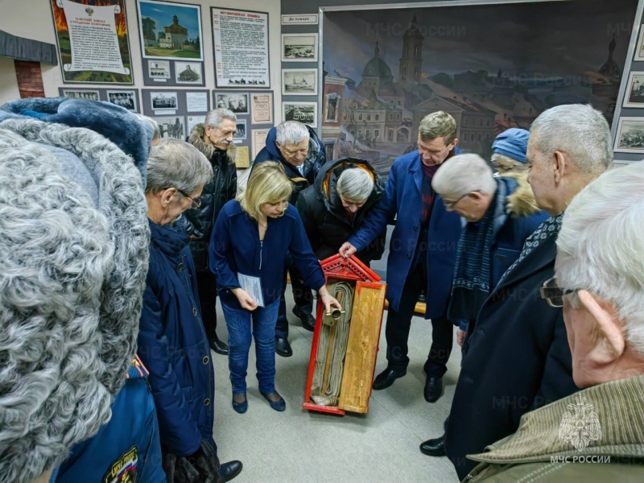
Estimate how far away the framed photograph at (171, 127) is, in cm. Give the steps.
Edges: (152, 117), (184, 117)
Physical size ≈ 33.6 cm
Size in pixels = 184 - 152 = 32 px
Focal length ≈ 380 px
Depth = focal length × physical size / size in pixels = 380 × 33.6 / 32 = 399.0 cm
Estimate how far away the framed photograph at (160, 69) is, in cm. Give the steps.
Edges: (147, 70), (170, 70)
Physical size ≈ 22.2 cm
Size in pixels = 170 - 147 = 23 px
Depth = focal length × physical size / size in pixels = 380 × 22.2 / 23 = 366.8 cm
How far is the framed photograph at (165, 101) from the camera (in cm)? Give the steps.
Edges: (150, 100), (177, 100)
Physical size ≈ 27.2 cm
Size in pixels = 177 - 150 = 27 px
Depth = focal length × physical size / size in pixels = 380 × 27.2 / 27 = 382.8 cm
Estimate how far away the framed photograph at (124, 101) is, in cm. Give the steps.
Edges: (107, 101), (137, 101)
Physical size ≈ 28.6 cm
Size in pixels = 137 - 107 = 30 px
Depth = focal length × physical size / size in pixels = 380 × 28.6 / 30 = 362.3 cm
